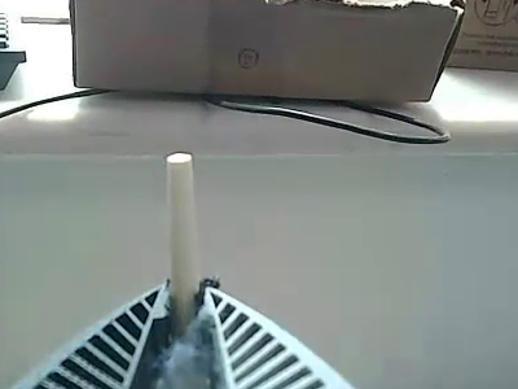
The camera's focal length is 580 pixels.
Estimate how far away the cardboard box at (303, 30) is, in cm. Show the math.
Actual span ≈ 17.9 cm
Edge pixels: (71, 20), (453, 37)
Span in the image = √((453 − 71)² + (37 − 20)²) = 382 px
Distance = focal length × actual span / span in the image = 580 × 17.9 / 382 = 27.2 cm
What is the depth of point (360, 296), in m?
0.400
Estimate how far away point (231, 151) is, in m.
0.300
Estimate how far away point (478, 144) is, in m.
0.322
